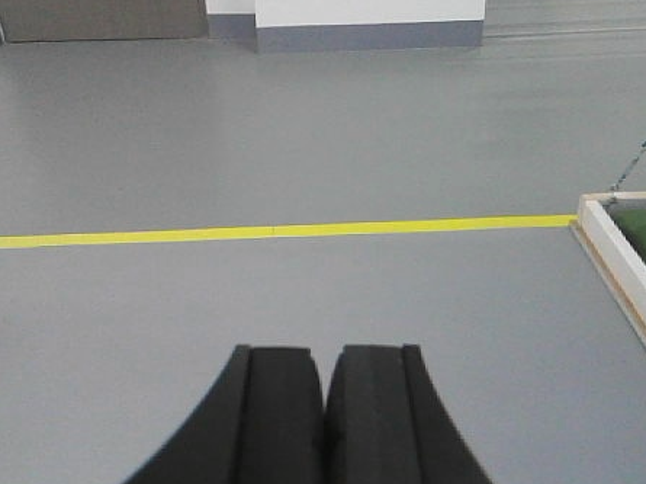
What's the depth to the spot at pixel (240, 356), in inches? The spot at pixel (240, 356) sits about 6.0 inches away.
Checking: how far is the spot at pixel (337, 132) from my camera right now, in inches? Depth: 92.1 inches.
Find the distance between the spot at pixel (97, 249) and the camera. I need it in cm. About 180.3 centimeters.
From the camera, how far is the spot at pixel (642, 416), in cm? 128.0 centimeters, roughly.
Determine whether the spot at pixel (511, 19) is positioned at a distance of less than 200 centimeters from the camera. No
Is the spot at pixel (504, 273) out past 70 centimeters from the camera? Yes
